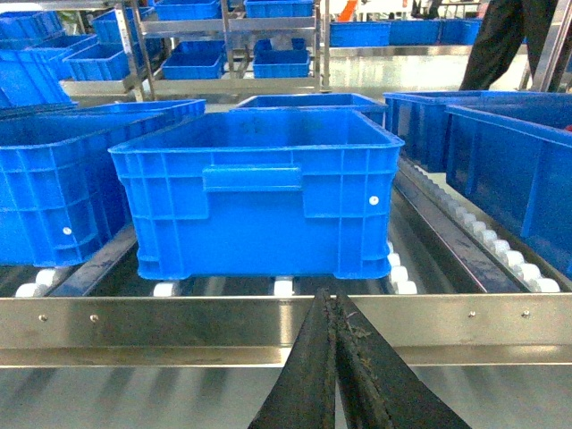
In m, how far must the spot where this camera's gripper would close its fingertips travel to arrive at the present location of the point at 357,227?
0.31

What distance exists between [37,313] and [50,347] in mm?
49

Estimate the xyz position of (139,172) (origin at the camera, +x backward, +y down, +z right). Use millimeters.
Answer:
(-385, -55, -166)

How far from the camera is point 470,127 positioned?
0.67 m

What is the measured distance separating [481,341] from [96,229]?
0.51 meters

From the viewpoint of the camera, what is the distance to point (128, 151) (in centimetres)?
37.3

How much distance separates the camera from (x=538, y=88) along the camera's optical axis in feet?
3.28

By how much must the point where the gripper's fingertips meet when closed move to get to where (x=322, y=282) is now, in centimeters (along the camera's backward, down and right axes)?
(-33.7, 5.1, 2.7)

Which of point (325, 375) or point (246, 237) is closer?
point (325, 375)

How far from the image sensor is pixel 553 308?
0.38 meters

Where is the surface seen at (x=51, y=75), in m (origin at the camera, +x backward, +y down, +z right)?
(-1.127, -0.471, -0.770)

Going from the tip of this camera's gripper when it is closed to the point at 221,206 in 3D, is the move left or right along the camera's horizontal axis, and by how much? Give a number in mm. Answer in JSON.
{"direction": "left", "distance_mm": 89}

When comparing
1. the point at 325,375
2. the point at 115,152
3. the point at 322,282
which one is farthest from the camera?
the point at 322,282

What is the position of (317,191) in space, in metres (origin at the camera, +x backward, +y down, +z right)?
(-0.387, -0.034, 0.027)

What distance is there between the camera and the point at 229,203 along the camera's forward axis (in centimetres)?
39.5

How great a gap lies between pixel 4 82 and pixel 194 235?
37.06 inches

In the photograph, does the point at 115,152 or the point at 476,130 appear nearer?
the point at 115,152

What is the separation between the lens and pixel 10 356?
411 millimetres

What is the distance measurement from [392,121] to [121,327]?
0.93 meters

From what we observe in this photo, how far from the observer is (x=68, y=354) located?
41.0 cm

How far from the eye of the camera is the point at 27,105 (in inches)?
39.52

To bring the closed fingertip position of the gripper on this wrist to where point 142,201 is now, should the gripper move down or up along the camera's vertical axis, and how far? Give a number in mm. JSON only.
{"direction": "up", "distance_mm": 47}

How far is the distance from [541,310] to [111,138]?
604 mm

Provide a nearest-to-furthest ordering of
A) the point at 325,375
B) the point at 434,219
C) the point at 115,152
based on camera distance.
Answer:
the point at 325,375 < the point at 115,152 < the point at 434,219

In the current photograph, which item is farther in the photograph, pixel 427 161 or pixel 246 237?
pixel 427 161

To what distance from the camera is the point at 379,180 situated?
0.39 m

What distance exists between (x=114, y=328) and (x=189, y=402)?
0.36m
